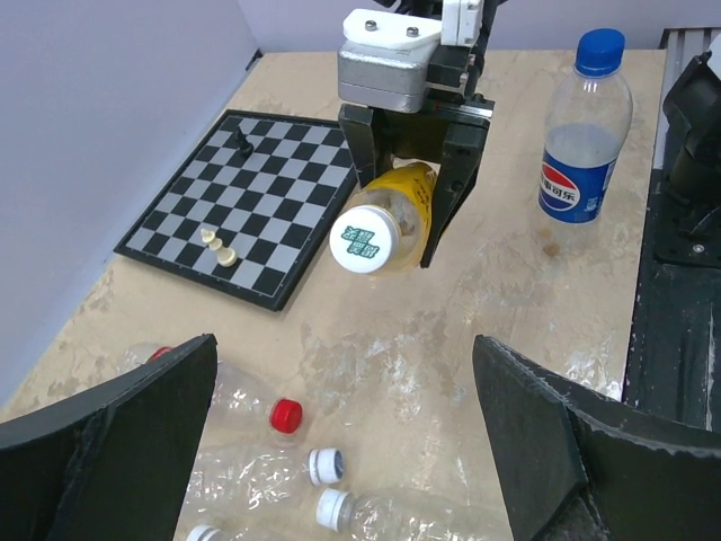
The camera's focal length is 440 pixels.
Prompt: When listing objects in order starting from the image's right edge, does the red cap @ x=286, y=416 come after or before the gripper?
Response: after

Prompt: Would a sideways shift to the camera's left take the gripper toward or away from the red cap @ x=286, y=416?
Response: toward

